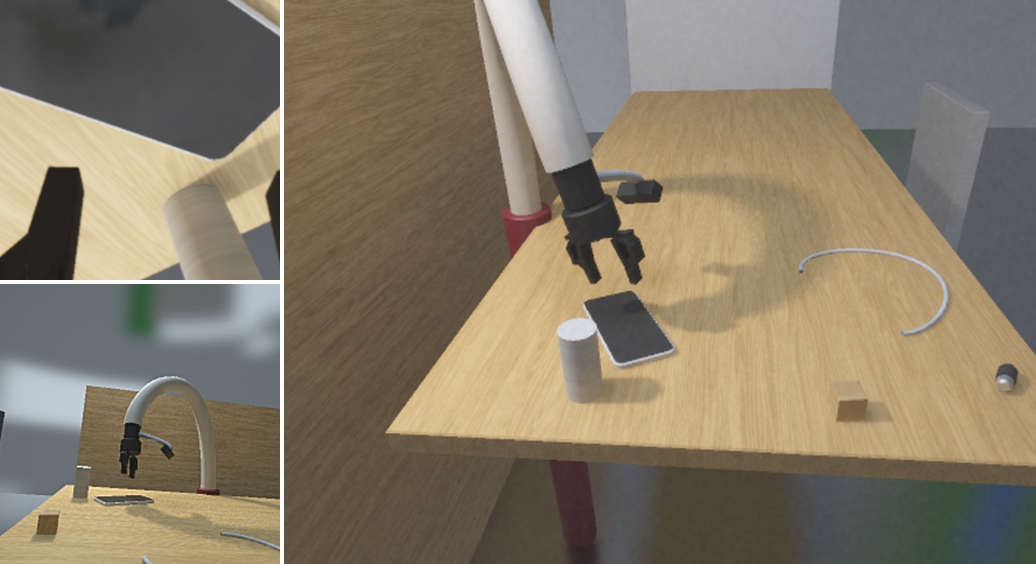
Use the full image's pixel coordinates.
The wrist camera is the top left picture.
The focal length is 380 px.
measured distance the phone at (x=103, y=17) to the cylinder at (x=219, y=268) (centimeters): 14.3
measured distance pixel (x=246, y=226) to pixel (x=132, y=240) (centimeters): 9.3
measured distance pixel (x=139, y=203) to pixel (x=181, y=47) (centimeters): 11.9
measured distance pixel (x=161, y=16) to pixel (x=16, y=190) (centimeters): 12.3
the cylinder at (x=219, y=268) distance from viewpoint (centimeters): 20.7
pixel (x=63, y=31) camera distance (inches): 5.5
